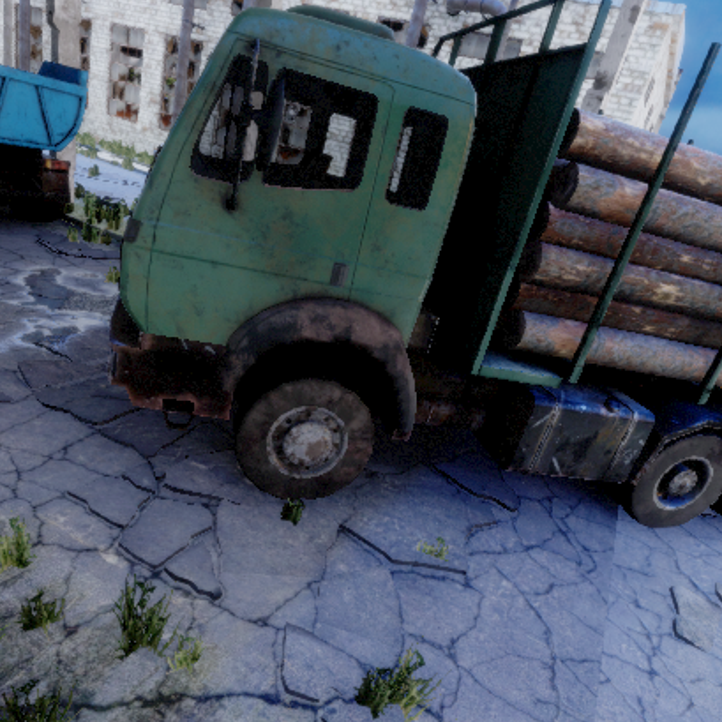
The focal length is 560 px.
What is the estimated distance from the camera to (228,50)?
3.77 metres

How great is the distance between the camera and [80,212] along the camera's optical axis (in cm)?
1543

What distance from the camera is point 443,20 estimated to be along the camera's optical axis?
28.5 m

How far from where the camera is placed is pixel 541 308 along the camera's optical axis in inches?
197

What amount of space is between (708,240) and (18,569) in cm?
588

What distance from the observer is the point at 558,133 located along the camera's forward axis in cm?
425

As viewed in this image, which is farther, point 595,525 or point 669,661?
point 595,525

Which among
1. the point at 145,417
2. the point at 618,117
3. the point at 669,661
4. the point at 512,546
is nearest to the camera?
the point at 669,661

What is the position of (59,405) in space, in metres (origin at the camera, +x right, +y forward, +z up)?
(-3.10, 5.67, -0.47)

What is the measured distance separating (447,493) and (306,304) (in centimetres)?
282

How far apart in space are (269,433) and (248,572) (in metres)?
1.23

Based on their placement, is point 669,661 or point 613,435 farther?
point 613,435

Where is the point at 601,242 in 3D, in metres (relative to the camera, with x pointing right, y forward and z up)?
(1.97, 4.86, 0.94)

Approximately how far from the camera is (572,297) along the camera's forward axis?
16.5 ft

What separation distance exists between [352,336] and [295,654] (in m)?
2.39

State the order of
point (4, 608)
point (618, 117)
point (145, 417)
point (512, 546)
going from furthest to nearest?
point (618, 117)
point (145, 417)
point (512, 546)
point (4, 608)

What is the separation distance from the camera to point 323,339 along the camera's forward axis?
14.9 ft

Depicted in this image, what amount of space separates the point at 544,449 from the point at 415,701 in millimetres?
2872

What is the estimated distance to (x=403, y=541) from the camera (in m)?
4.87

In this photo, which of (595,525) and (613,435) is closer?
(613,435)

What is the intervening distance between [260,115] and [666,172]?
3.05 metres

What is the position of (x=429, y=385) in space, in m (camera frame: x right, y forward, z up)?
(0.66, 5.51, -0.27)

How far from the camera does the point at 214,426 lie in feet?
20.2
